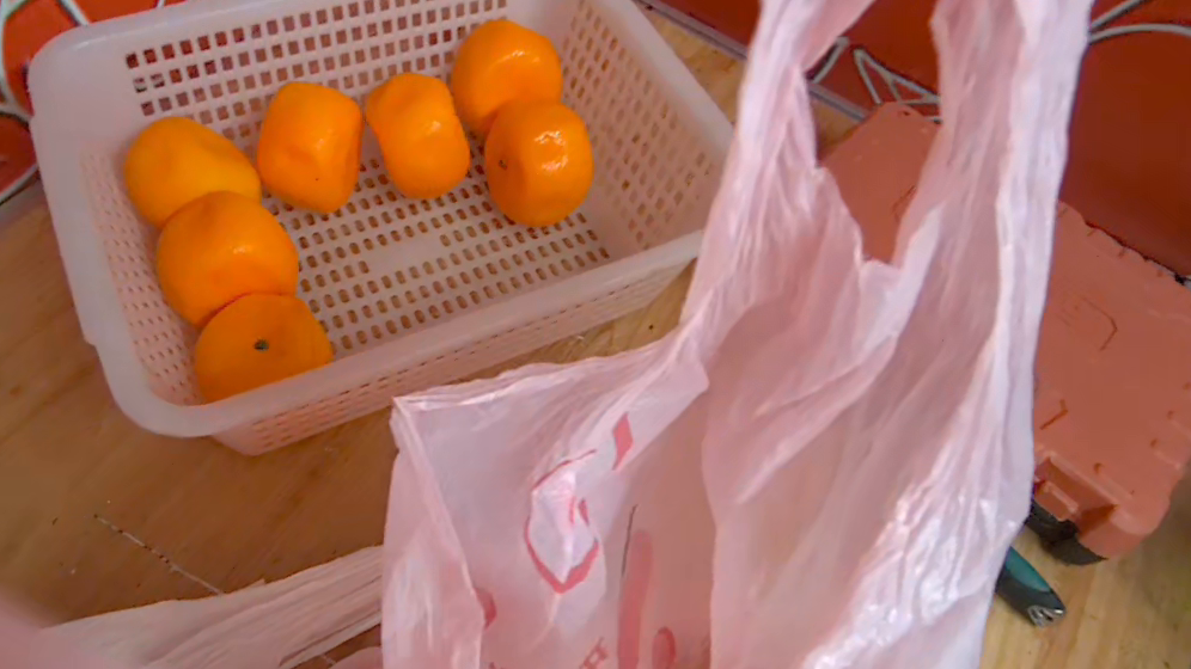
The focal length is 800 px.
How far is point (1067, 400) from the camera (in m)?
0.451
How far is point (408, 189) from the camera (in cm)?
51.5
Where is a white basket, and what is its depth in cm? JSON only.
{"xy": [437, 290], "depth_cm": 51.4}
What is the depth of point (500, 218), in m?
0.546
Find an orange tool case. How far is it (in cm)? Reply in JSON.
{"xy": [1147, 355], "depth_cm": 47.4}
